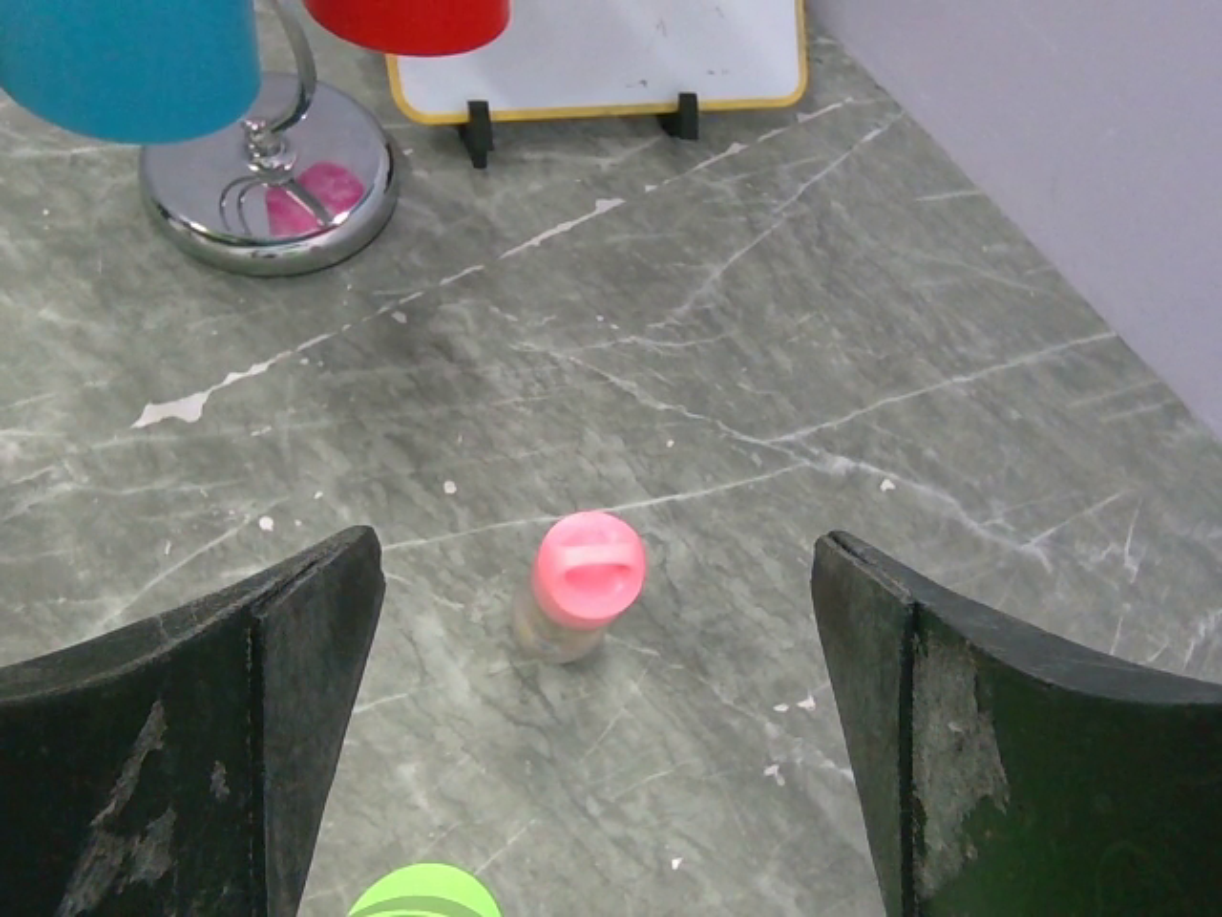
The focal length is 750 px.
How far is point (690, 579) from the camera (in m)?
0.419
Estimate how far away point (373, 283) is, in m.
0.452
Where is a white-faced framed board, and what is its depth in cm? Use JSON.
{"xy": [569, 58], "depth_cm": 49.6}
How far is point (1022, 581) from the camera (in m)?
0.462
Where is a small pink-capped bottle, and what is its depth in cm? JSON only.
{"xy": [587, 577], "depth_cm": 27.7}
